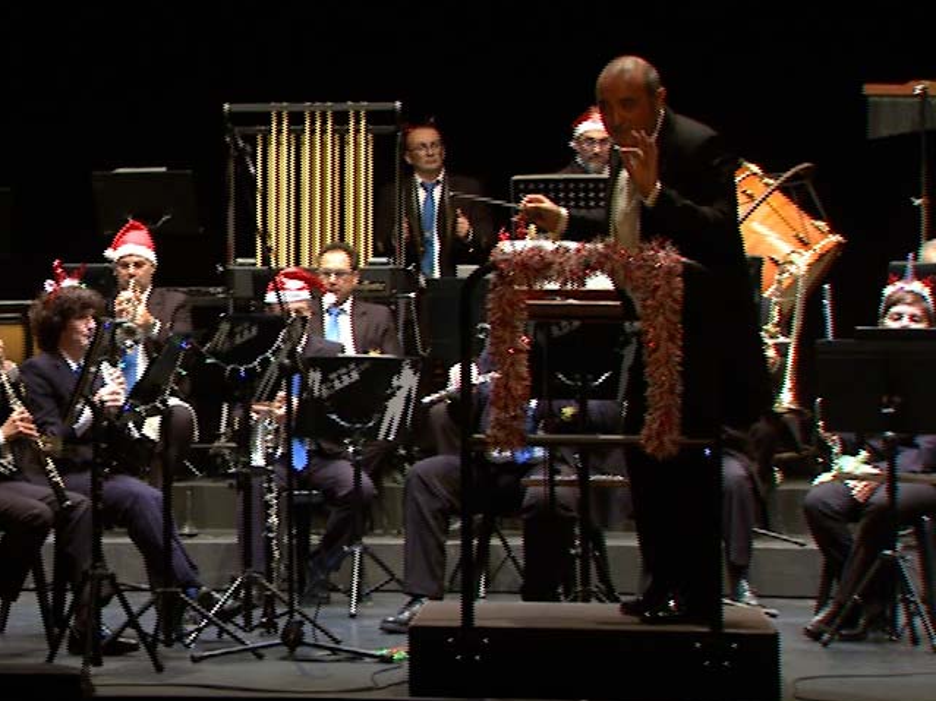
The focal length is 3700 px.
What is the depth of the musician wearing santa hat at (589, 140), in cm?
1672.7
